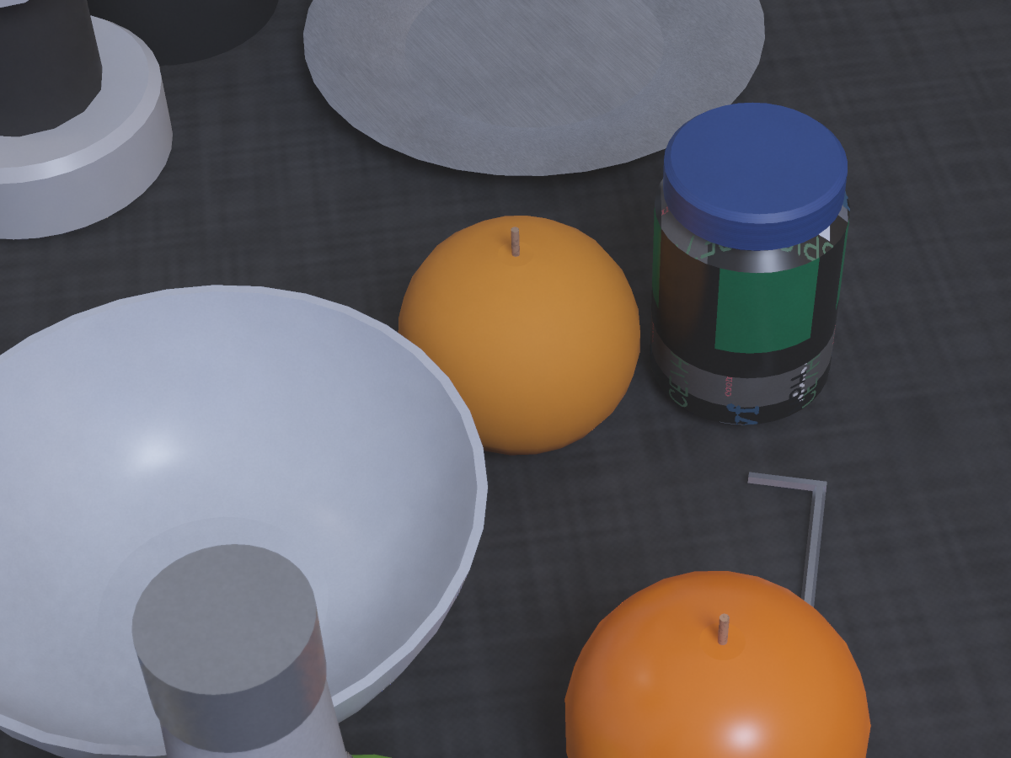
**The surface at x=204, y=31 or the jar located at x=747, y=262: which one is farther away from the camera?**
surface at x=204, y=31

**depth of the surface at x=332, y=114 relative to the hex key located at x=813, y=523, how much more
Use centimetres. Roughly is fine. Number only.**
15

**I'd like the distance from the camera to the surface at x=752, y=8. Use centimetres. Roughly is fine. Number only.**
78

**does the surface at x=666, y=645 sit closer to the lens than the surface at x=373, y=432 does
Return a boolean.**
True

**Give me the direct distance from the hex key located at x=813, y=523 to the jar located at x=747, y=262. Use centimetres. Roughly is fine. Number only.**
9

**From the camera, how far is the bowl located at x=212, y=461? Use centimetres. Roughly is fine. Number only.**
63

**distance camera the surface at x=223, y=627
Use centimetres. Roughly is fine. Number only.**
32

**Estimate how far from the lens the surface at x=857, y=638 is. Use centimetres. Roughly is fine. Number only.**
59

